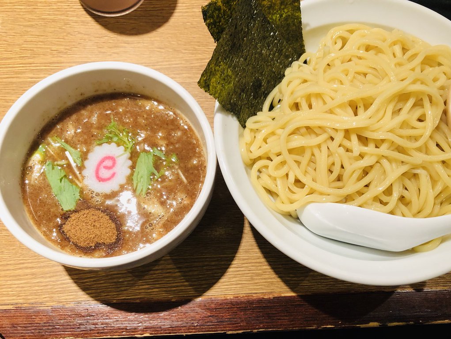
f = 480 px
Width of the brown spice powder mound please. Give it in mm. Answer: About 41 mm, judging by the image.
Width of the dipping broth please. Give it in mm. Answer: About 129 mm, judging by the image.
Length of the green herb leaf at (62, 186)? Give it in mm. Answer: Looks like 37 mm.
